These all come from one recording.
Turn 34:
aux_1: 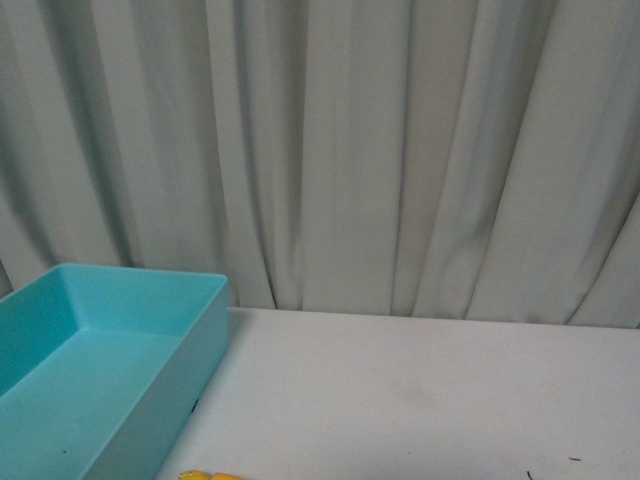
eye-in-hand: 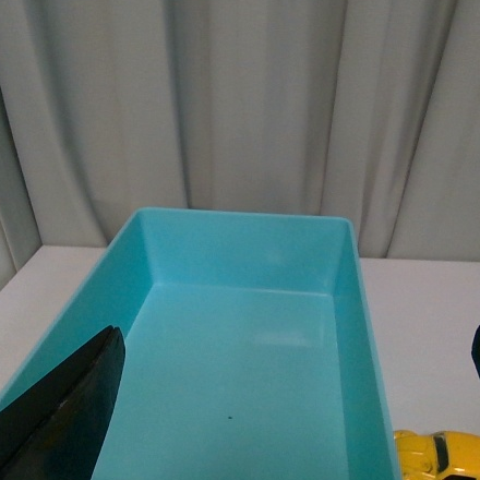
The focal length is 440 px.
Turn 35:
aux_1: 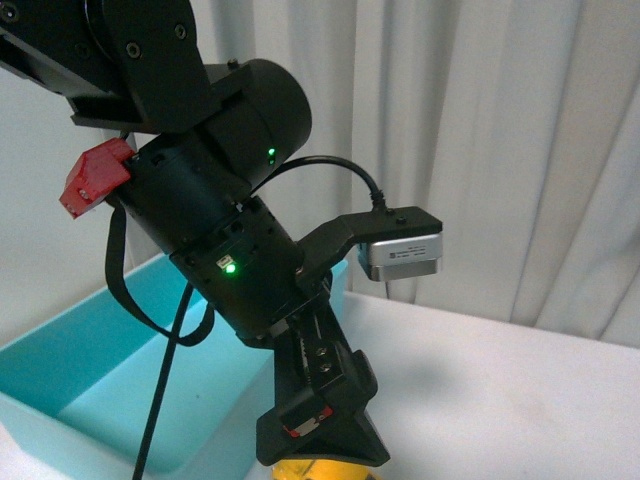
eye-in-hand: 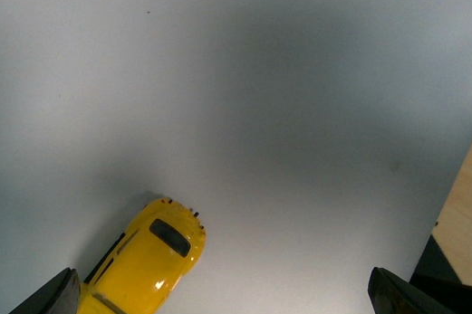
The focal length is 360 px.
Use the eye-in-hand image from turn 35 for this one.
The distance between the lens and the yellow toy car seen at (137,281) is 18.6 centimetres.
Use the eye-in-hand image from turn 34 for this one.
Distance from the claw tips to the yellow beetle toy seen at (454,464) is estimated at 27.1 centimetres.
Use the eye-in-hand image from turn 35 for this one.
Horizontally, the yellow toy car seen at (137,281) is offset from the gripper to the left.
